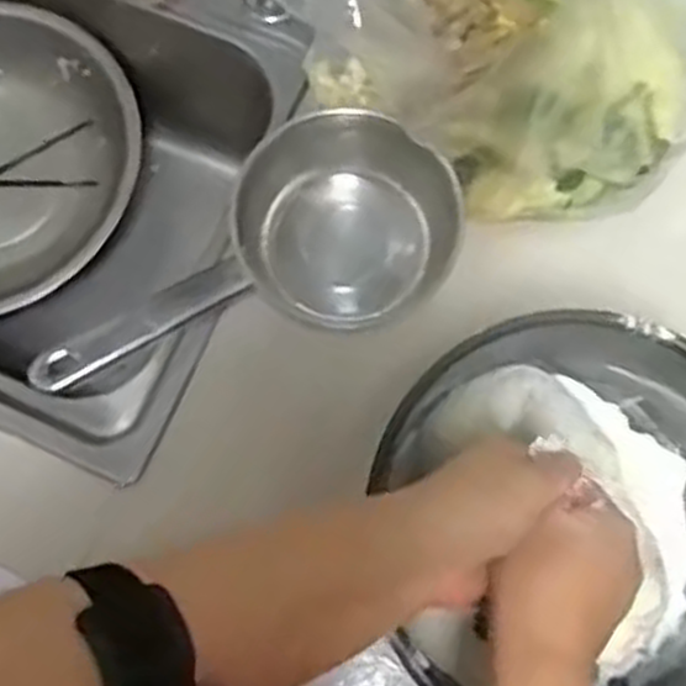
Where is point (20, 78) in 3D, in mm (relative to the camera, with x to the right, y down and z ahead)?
(-316, -258, 911)

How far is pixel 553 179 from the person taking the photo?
699mm

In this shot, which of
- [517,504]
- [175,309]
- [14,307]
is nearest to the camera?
[517,504]

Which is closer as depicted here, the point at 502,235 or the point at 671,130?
the point at 671,130

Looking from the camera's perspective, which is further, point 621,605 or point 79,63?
point 79,63

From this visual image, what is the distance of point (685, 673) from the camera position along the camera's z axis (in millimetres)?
615

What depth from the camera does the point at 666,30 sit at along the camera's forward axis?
619mm

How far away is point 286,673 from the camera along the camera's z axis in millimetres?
421

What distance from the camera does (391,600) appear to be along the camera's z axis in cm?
44.2

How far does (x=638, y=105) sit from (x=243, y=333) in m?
0.320

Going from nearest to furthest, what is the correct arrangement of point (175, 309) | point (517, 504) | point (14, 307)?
point (517, 504) → point (175, 309) → point (14, 307)

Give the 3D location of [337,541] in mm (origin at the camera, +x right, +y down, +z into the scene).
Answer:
(-3, 85, 430)

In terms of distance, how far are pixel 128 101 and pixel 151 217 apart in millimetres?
120

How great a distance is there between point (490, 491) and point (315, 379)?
296 mm

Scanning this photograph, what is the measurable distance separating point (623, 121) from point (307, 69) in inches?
9.54

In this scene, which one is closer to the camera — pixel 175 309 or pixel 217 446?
pixel 175 309

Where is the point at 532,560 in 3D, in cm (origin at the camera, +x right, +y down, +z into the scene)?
(8.8, 10.0, 46.6)

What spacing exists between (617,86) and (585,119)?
3.0cm

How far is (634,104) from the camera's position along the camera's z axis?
2.119 feet

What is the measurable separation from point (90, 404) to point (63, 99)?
36.7 centimetres

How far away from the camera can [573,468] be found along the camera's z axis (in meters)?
0.539

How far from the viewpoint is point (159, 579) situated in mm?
390

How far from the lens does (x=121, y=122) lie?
0.908 meters
